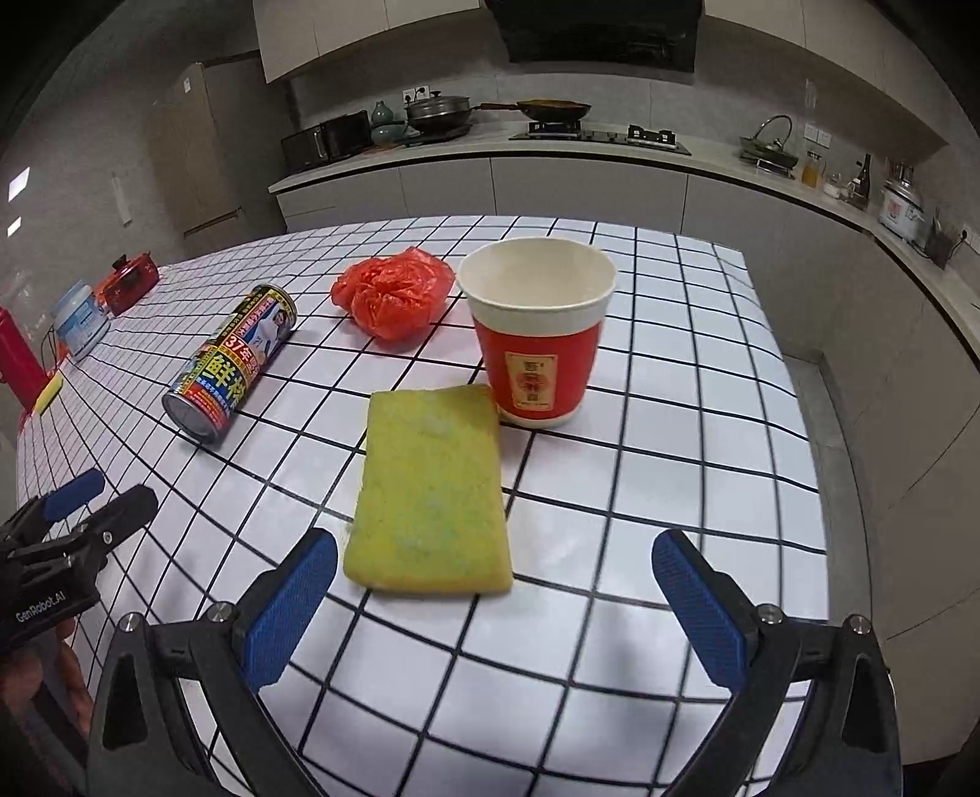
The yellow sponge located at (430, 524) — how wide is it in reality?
6.1 cm.
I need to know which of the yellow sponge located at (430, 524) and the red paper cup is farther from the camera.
The red paper cup.
